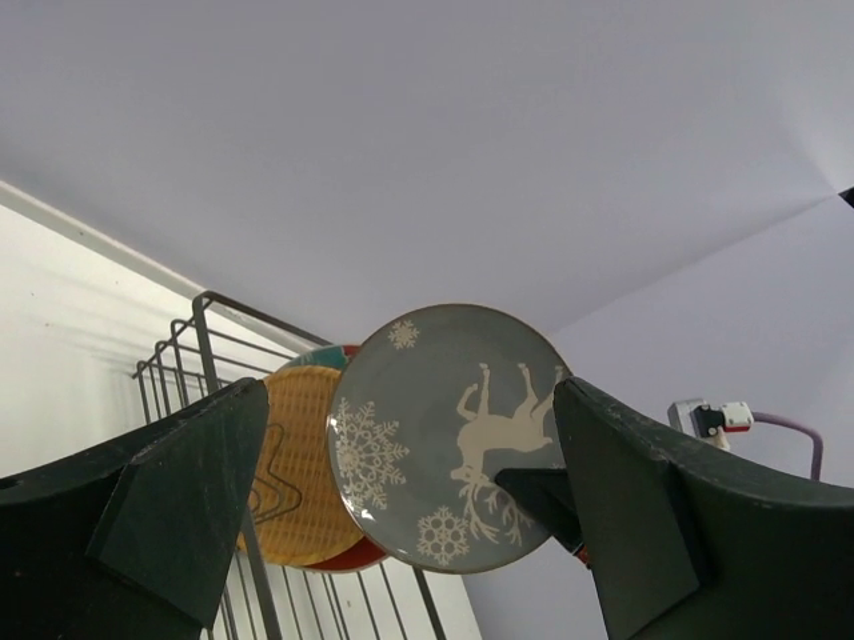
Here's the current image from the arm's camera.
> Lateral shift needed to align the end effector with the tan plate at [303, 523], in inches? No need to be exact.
left: 4 inches
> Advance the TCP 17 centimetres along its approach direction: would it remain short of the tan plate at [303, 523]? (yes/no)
no
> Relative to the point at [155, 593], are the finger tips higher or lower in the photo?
higher
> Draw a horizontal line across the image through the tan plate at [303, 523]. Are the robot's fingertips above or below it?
above
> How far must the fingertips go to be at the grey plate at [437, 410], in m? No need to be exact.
approximately 0.28 metres
